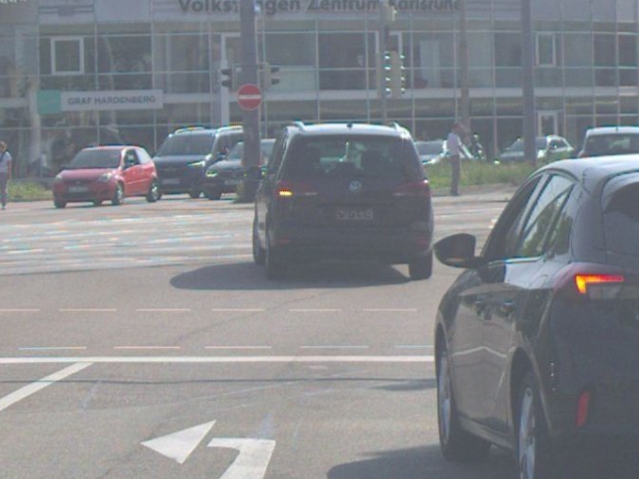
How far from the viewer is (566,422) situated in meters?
12.3

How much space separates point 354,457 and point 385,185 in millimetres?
19464

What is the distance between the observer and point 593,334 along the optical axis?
460 inches

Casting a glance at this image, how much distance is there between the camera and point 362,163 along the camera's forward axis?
35.0m

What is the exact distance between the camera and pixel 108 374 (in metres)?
20.9

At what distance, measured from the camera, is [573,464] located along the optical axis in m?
12.3

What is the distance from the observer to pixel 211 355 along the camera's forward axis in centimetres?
2282

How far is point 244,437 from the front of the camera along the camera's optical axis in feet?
54.2

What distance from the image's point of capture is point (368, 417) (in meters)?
17.8

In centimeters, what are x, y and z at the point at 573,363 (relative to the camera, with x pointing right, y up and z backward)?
(91, -44, -1165)

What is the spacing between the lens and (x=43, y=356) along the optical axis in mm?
22740

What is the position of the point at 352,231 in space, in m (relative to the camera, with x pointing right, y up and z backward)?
(0.36, 0.09, -34.99)

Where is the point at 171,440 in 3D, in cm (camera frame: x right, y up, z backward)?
(-75, -100, -1624)
